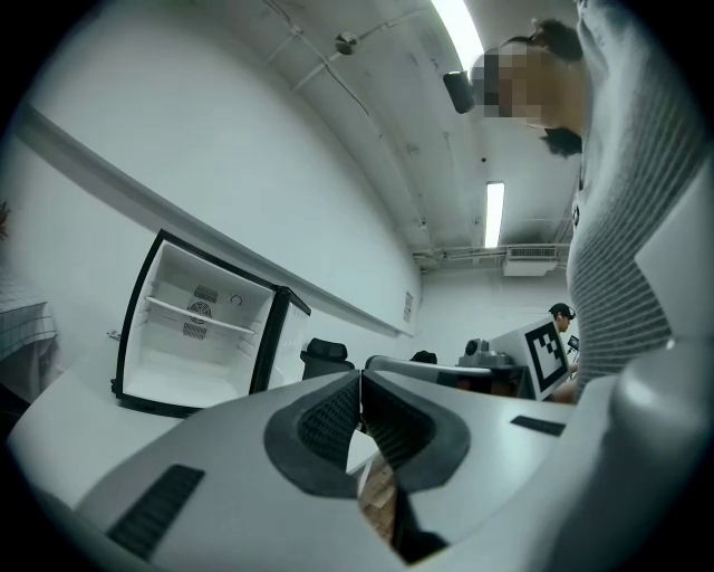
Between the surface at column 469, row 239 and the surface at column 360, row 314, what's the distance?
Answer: Approximately 8.8 ft.
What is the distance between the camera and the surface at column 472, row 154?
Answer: About 5.3 ft from the camera.
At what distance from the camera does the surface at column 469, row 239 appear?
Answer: Close to 9.8 ft.
